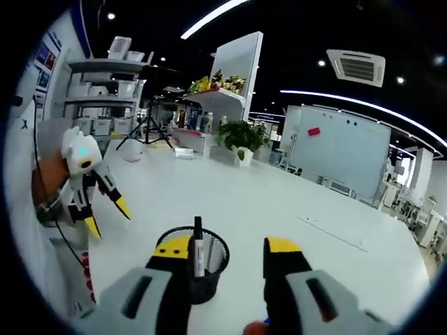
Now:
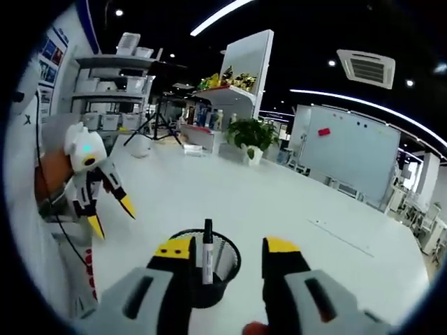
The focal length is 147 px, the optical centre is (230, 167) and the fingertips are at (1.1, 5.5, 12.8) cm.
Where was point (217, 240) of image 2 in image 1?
[206, 237]
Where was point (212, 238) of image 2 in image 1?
[202, 235]
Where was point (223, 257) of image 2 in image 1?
[214, 253]
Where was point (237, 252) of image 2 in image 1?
[225, 247]
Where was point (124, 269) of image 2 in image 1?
[121, 269]
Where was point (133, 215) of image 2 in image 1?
[128, 216]
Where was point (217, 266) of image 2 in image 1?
[209, 263]
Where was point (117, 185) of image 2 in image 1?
[112, 187]
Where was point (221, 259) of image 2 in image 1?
[212, 256]
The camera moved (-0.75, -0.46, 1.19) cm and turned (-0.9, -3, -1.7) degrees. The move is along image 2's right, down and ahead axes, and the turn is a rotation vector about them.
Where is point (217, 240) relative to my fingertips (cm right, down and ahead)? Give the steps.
Match in image 1: (206, 237)
Lens distortion: small
Corrected for the turn = (206, 237) rotated by (0.9, 3, 1.7) degrees = (212, 233)
Parallax in y = 233 - 240 = -7 px, too small to triangulate
Estimated depth: about 17.6 cm
Right of the camera: about -1.8 cm
Down from the camera: about 9.6 cm
Offset = (right, down, depth) - fingertips = (-1.8, 9.6, 17.6) - (1.1, 5.5, 12.8) = (-2.9, 4.1, 4.8) cm
Between the fingers? no
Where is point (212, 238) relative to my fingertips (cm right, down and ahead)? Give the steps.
Match in image 1: (202, 235)
Lens distortion: small
Corrected for the turn = (202, 235) rotated by (0.9, 3, 1.7) degrees = (208, 231)
Parallax in y = 231 - 238 = -7 px, too small to triangulate
Estimated depth: about 17.5 cm
Right of the camera: about -2.4 cm
Down from the camera: about 9.2 cm
Offset = (right, down, depth) - fingertips = (-2.4, 9.2, 17.5) - (1.1, 5.5, 12.8) = (-3.5, 3.7, 4.7) cm
Between the fingers? no
